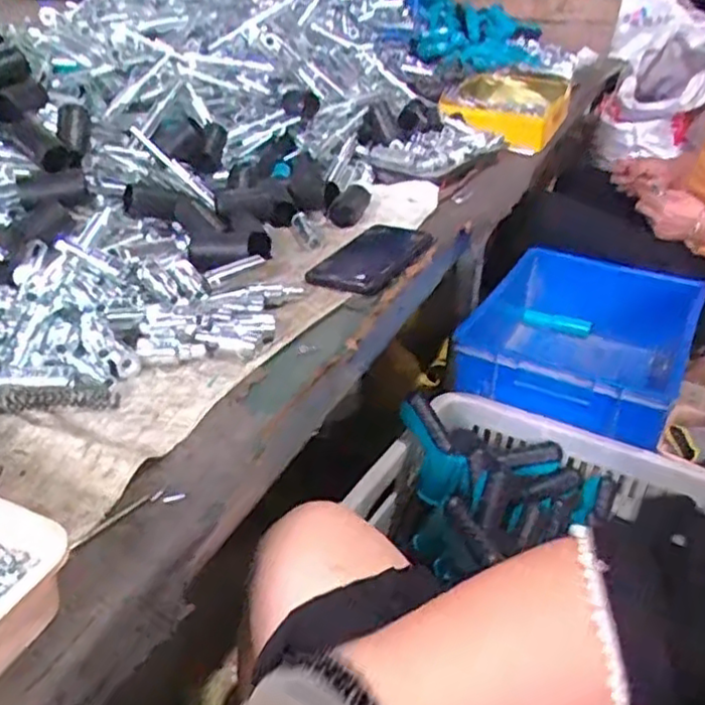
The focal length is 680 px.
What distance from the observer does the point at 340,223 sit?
0.811 m

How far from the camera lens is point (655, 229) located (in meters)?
1.197

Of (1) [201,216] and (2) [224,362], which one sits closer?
(2) [224,362]

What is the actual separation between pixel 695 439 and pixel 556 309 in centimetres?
38.3

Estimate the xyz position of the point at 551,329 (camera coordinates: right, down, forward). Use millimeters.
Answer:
(361, -41, 1242)

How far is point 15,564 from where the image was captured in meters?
0.340

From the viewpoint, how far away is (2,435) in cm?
45.3

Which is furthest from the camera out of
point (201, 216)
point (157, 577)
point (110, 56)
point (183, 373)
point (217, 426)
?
point (110, 56)

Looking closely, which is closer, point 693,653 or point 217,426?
point 693,653

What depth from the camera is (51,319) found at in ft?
1.785

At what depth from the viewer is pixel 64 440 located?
1.449 feet

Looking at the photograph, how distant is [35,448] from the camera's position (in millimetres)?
439

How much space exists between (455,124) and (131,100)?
1.654ft

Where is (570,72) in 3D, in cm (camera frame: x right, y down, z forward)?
(65.7, -84.6, 206.3)

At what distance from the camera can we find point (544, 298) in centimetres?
122.6

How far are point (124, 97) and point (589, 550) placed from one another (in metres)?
0.804

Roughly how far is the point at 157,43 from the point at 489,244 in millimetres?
595

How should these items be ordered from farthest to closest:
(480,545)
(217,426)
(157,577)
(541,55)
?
(541,55), (480,545), (217,426), (157,577)

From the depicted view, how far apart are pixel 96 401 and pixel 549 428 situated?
63.1cm

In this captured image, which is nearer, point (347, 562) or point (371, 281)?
point (347, 562)

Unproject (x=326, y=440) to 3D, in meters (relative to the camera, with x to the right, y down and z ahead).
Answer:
(-0.042, 0.144, 1.115)

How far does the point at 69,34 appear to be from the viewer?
3.118ft

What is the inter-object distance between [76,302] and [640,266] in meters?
0.969
